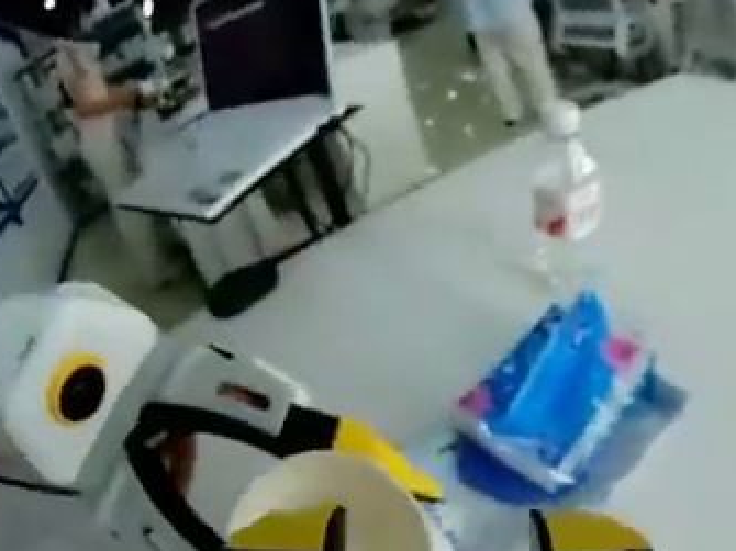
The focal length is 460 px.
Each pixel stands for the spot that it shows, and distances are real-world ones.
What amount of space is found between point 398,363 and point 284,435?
246 millimetres

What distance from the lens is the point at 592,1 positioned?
2.05m

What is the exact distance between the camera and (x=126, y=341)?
0.506 ft

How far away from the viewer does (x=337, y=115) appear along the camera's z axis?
60.0 cm

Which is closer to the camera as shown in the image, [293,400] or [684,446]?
[293,400]

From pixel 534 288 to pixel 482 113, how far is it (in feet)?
9.78

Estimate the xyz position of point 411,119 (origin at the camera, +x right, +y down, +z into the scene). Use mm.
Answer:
(192, -740, 2117)

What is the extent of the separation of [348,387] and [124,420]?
25.9cm

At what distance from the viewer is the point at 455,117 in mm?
3151

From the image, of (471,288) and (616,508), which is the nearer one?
(616,508)

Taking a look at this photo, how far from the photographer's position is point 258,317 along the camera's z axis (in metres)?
0.54

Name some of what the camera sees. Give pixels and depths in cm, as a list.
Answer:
- blue packet (567,394): 29.0 cm
- monitor (264,34): 62.8 cm

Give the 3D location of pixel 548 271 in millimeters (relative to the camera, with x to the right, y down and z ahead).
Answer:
(180, -6, 444)

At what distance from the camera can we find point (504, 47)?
2441 mm

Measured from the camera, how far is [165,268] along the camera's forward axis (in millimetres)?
2385

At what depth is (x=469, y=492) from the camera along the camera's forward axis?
0.29m

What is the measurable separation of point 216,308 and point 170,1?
4.39m
